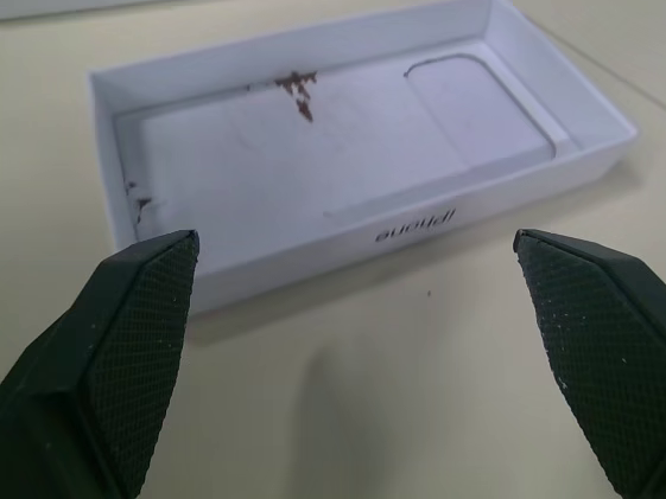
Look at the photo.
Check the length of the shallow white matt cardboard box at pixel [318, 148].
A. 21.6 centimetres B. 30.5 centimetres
A
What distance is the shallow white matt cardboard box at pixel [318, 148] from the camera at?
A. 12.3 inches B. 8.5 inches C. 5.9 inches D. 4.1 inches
B
